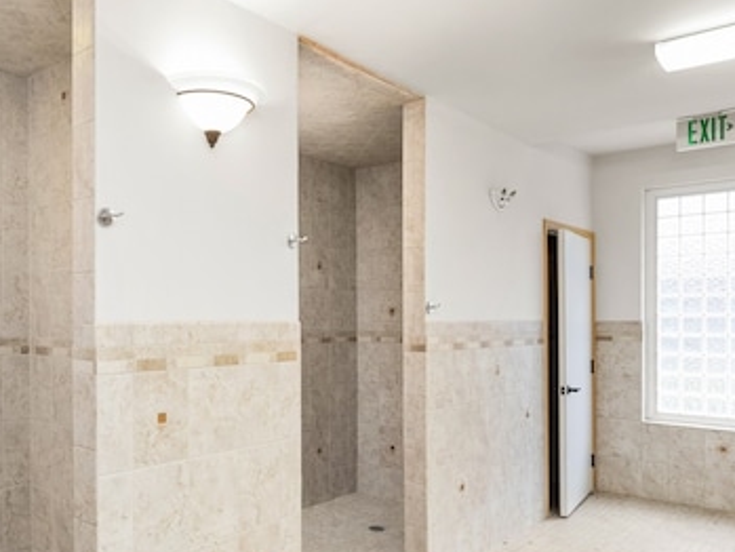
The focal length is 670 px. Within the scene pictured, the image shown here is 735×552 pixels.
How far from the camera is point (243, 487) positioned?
2358 millimetres

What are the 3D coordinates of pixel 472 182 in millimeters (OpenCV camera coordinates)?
(569, -523, 4047)

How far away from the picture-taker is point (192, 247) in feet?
7.26

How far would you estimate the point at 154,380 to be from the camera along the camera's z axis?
2042mm

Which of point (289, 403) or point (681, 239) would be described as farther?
point (681, 239)

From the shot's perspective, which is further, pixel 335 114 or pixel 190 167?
pixel 335 114

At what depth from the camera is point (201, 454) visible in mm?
2195

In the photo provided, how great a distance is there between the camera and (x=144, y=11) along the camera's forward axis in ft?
6.94

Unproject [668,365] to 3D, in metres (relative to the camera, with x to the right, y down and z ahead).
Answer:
(2.14, 0.67, 5.31)

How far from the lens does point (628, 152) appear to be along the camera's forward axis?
5.45 meters

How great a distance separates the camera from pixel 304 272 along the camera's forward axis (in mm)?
4874

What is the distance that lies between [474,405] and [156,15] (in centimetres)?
269

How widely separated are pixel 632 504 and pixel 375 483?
1.81 metres

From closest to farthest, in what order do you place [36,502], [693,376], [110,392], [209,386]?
1. [110,392]
2. [209,386]
3. [36,502]
4. [693,376]

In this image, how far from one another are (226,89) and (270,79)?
1.64 feet

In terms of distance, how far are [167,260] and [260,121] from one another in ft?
2.36

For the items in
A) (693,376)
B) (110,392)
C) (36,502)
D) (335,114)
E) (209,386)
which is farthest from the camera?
(693,376)

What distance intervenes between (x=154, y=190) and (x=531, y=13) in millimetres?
1586

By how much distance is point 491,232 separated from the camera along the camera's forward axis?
13.8 ft

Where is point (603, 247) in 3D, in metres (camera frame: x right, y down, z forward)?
(1.74, -0.20, 5.52)

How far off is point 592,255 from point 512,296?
1392mm

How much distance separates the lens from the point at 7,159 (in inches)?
112

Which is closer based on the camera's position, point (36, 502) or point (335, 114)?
point (36, 502)
